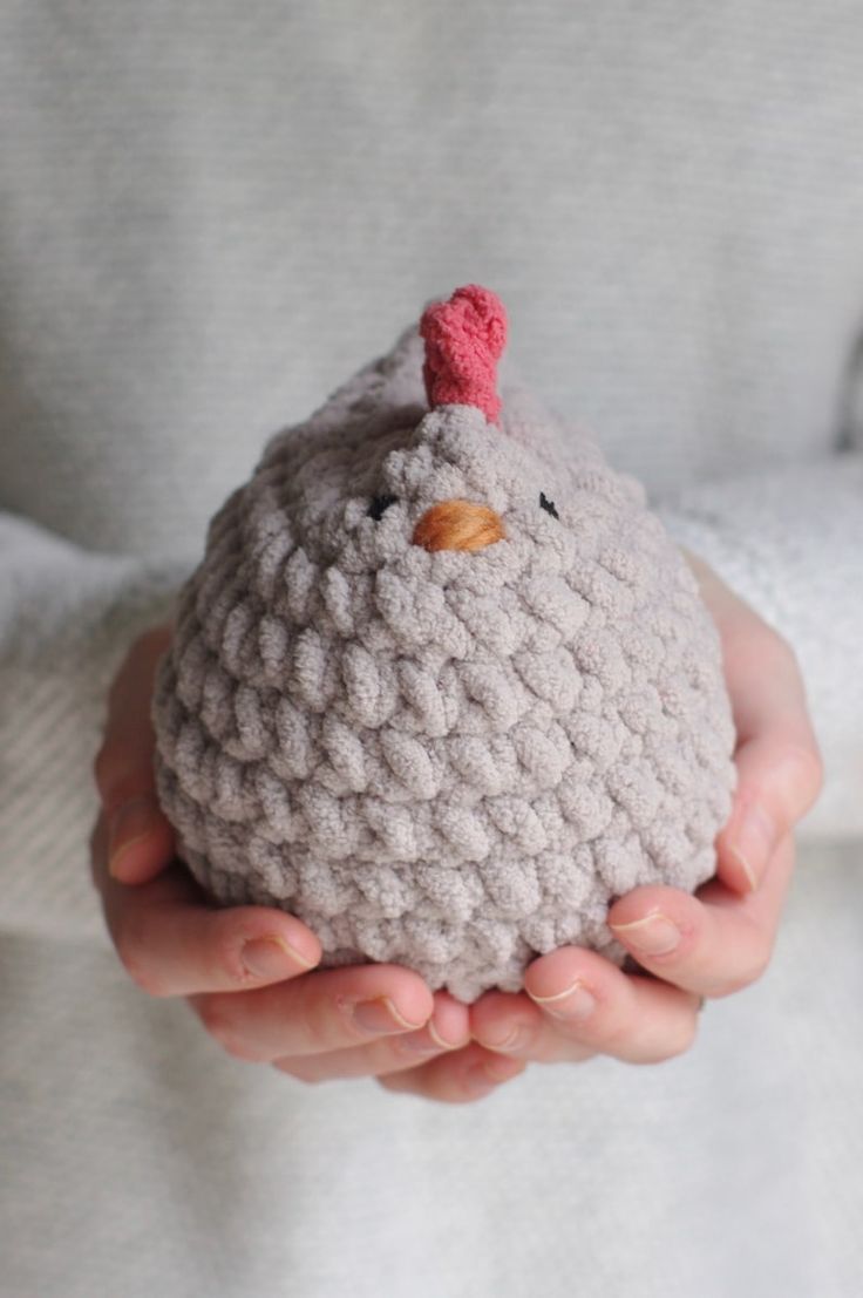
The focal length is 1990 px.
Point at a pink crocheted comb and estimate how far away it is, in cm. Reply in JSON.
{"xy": [463, 350], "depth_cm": 43.8}
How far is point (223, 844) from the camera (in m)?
0.454
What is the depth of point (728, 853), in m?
0.481
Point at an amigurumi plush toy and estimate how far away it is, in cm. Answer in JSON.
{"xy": [444, 679], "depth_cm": 42.2}
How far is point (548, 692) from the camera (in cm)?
42.5
